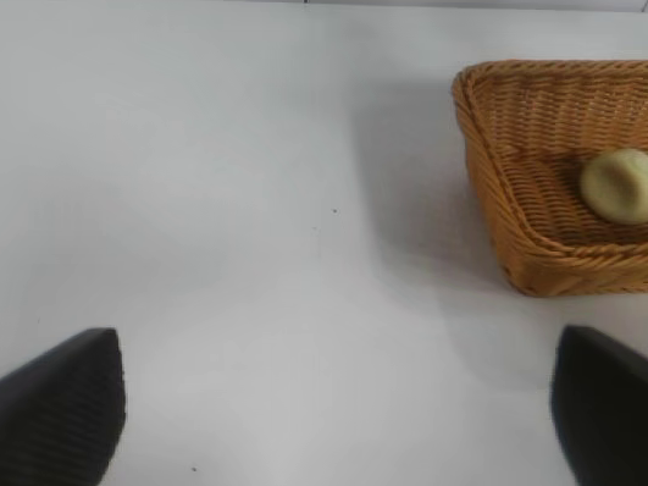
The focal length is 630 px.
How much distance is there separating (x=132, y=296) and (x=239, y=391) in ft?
0.34

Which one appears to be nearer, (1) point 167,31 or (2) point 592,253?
(2) point 592,253

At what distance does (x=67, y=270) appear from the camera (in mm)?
450

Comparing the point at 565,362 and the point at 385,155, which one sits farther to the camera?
the point at 385,155

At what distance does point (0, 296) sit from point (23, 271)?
22mm

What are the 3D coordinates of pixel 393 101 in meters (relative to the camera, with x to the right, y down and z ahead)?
(0.065, -0.133, 0.585)

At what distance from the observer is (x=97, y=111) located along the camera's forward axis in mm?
551

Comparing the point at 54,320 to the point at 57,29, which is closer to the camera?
the point at 54,320

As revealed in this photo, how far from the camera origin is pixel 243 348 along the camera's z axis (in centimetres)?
42.0

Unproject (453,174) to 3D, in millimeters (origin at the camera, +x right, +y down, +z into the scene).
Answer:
(110, -59, 530)

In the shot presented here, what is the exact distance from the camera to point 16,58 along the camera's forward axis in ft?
1.94

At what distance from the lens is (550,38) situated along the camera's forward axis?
26.39 inches

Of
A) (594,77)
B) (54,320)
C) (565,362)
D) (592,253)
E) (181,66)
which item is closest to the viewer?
(565,362)

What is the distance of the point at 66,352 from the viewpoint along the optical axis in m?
0.10

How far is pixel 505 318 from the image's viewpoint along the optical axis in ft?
1.46

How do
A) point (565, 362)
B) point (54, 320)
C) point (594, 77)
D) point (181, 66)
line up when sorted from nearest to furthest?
point (565, 362), point (54, 320), point (594, 77), point (181, 66)

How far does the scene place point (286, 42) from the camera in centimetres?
63.4

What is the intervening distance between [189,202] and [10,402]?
1.355 feet

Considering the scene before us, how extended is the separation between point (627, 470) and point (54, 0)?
0.70 metres

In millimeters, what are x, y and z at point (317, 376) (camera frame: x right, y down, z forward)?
(-4, 88, 410)

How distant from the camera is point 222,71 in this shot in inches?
23.54

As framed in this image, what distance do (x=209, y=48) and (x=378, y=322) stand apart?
34.4 cm

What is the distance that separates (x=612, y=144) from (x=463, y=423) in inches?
11.60
